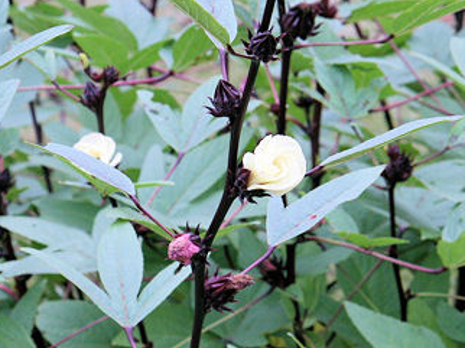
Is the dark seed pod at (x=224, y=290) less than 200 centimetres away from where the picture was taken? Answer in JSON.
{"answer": true}

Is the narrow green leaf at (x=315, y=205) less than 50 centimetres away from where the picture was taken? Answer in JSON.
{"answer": false}

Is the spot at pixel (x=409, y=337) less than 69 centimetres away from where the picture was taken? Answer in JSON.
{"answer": false}

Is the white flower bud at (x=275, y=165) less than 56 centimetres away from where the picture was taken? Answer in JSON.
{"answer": false}

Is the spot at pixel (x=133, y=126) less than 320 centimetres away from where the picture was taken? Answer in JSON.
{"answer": true}

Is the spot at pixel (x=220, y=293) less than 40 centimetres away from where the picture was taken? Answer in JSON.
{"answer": false}

